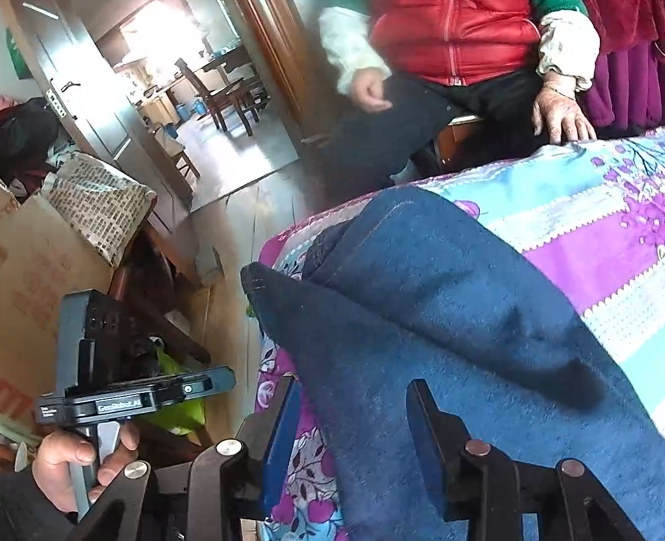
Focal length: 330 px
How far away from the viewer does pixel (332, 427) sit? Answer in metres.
roughly 0.168m

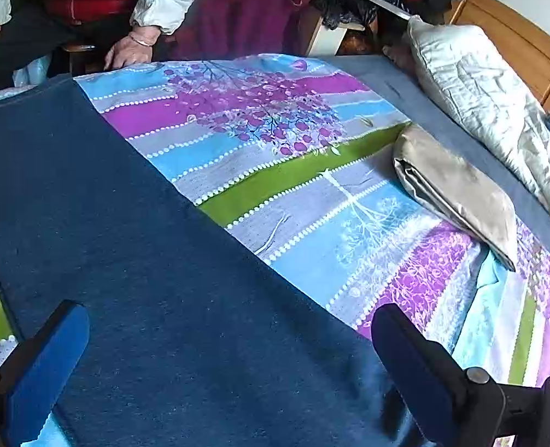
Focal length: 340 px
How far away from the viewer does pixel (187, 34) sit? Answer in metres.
roughly 0.812m

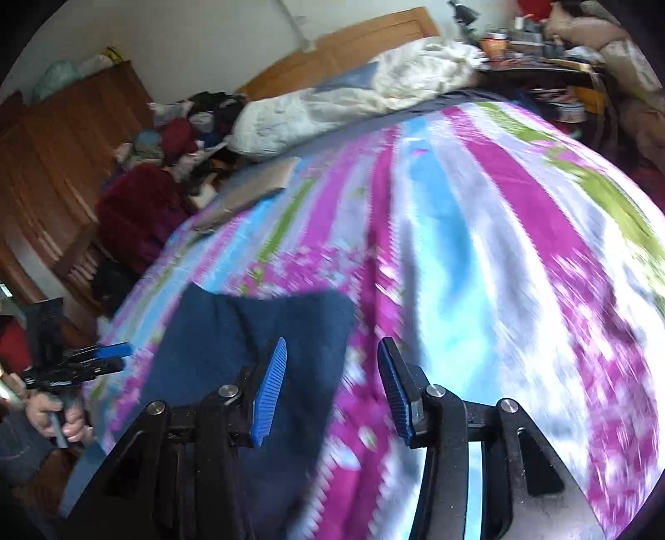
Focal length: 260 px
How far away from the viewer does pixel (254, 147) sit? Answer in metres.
roughly 1.176m

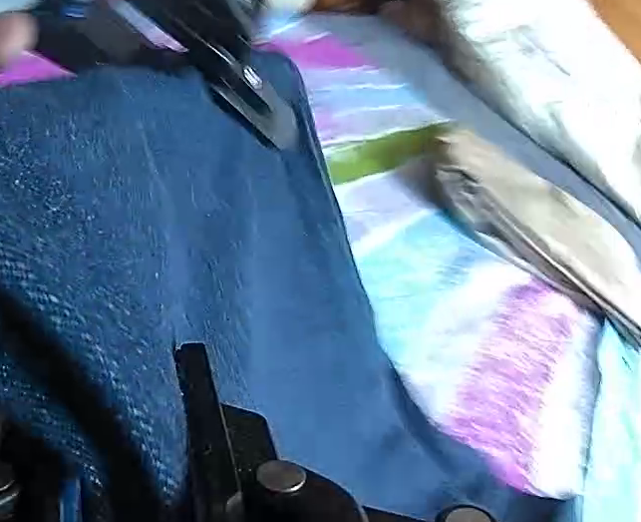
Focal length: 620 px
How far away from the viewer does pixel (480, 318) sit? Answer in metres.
roughly 0.502m

